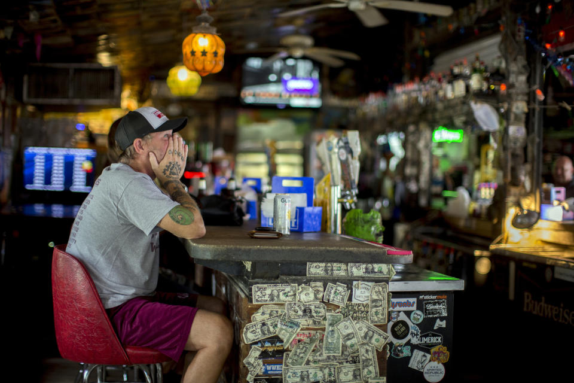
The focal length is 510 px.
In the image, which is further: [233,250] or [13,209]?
[13,209]

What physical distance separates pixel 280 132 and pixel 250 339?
29.2 feet

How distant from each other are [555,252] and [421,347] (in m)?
2.21

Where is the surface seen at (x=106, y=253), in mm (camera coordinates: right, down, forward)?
(-766, 263, 2184)

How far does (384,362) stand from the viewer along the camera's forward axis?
2.29m

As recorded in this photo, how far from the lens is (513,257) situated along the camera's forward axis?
439cm

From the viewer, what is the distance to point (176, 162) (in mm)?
2443

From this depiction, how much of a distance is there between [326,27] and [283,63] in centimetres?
132

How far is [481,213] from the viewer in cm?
554

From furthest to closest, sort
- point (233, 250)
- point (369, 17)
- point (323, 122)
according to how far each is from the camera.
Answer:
1. point (323, 122)
2. point (369, 17)
3. point (233, 250)

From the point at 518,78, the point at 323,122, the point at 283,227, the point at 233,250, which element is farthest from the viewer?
the point at 323,122

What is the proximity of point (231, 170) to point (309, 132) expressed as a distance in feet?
10.2

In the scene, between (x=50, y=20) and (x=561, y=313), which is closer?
(x=561, y=313)

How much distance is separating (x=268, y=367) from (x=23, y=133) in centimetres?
522

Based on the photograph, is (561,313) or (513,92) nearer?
(561,313)

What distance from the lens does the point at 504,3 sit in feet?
15.8

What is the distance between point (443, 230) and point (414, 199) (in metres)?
1.20

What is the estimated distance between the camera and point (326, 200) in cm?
307

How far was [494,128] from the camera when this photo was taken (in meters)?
5.04

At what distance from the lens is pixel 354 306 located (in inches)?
88.3

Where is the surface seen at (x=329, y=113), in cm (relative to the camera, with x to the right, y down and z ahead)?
(88, -163, 1076)

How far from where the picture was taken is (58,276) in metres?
2.07

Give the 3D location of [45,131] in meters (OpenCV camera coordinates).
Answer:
(-2.99, -0.74, 6.36)
